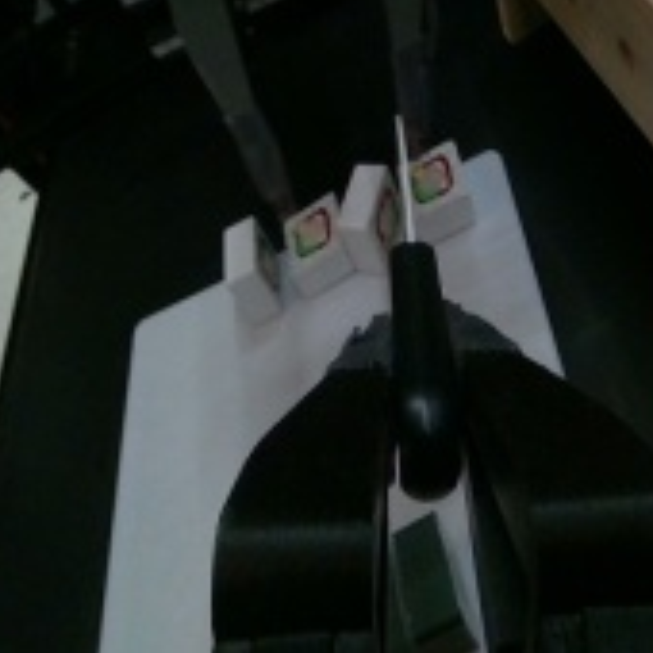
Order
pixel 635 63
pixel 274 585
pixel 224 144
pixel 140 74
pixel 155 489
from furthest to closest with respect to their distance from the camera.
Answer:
pixel 140 74, pixel 224 144, pixel 155 489, pixel 635 63, pixel 274 585

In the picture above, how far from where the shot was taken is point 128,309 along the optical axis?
0.440 m

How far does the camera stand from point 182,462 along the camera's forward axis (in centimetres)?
35.7

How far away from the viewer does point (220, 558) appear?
0.075 meters

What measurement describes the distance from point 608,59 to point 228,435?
24.6cm

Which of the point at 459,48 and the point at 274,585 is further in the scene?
the point at 459,48

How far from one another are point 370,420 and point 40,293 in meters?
0.464

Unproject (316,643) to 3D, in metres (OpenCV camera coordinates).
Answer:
(-0.001, 0.028, 0.074)

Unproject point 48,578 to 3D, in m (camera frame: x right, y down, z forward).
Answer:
(-0.155, 0.105, 0.364)

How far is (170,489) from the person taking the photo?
13.84 inches

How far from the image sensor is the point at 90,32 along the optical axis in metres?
0.647

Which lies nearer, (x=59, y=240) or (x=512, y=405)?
(x=512, y=405)

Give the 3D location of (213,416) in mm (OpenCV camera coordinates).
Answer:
(-64, 39, 362)

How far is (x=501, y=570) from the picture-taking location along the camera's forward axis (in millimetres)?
108

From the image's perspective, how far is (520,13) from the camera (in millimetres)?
372

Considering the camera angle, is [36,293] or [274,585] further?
[36,293]

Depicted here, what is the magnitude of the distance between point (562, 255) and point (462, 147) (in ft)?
0.304

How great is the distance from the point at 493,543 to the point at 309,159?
34.1cm

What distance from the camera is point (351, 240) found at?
335 millimetres

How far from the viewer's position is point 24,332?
0.482 meters

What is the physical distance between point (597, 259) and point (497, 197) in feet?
0.216

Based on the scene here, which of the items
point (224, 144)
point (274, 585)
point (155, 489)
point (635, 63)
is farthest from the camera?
point (224, 144)

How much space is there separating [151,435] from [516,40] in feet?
0.986
